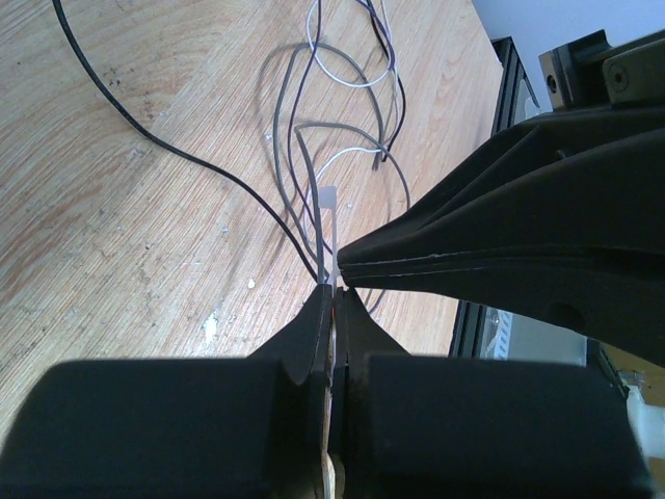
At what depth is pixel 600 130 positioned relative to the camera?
0.095 m

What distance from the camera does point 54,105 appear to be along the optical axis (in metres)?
0.171

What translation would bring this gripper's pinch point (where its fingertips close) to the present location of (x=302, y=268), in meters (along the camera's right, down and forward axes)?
(-0.013, -0.006, 0.117)

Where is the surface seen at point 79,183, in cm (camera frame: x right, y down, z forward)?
(-11.0, -2.9, 17.5)

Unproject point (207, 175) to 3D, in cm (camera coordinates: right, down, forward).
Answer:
(-6.9, -4.1, 22.2)

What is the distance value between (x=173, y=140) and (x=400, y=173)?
0.689 feet

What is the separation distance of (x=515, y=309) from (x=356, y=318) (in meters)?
0.041

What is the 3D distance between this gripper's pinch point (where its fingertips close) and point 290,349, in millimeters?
65

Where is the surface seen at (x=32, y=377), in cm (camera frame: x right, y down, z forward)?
(-11.7, 5.0, 15.7)

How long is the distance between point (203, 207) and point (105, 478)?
20.1cm

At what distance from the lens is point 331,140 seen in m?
0.301

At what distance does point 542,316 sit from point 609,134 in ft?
0.148

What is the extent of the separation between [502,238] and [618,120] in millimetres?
35

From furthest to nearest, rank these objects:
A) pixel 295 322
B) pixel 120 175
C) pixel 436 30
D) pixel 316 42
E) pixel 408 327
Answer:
1. pixel 436 30
2. pixel 408 327
3. pixel 316 42
4. pixel 120 175
5. pixel 295 322

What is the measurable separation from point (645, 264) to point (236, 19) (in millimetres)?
252

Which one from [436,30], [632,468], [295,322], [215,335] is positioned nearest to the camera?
[632,468]

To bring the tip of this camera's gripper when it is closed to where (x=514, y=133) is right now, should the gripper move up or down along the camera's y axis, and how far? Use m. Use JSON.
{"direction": "up", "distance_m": 0.057}

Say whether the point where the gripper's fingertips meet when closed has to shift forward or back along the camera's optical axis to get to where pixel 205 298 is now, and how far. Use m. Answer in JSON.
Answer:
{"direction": "forward", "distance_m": 0.064}

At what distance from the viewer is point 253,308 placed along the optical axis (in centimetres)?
23.5

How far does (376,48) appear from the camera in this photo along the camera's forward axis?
356 mm

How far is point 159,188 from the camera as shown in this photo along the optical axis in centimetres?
20.1

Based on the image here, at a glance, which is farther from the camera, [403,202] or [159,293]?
[403,202]

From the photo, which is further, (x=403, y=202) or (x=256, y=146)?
(x=403, y=202)

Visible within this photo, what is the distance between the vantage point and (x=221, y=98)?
0.233 metres

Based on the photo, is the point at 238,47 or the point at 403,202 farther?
the point at 403,202

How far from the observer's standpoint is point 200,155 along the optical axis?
22.0 centimetres

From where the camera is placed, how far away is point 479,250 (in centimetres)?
10.5
